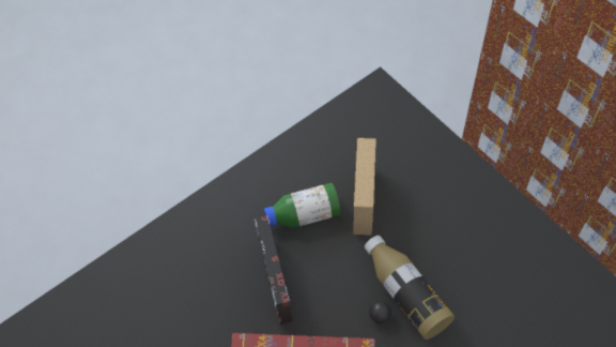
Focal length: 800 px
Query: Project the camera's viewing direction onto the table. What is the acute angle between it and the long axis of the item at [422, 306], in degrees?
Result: 29°.
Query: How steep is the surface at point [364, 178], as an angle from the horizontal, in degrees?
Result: 0°.
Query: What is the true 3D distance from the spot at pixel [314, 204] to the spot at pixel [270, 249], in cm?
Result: 11.7 cm.
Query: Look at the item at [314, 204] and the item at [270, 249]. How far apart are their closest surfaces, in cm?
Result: 1.1 cm.
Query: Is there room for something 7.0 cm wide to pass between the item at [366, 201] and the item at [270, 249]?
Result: Yes.
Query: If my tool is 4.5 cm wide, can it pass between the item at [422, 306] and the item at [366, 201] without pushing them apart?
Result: No.
